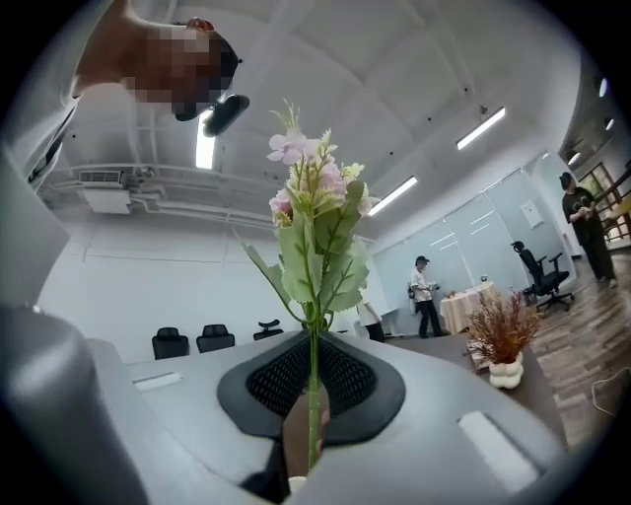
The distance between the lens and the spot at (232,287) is 2192 millimeters.
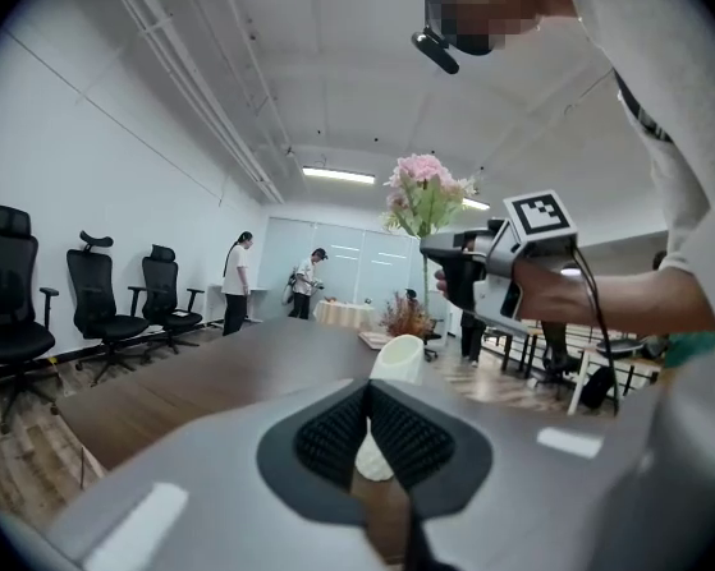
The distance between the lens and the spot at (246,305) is 2461 millimeters.
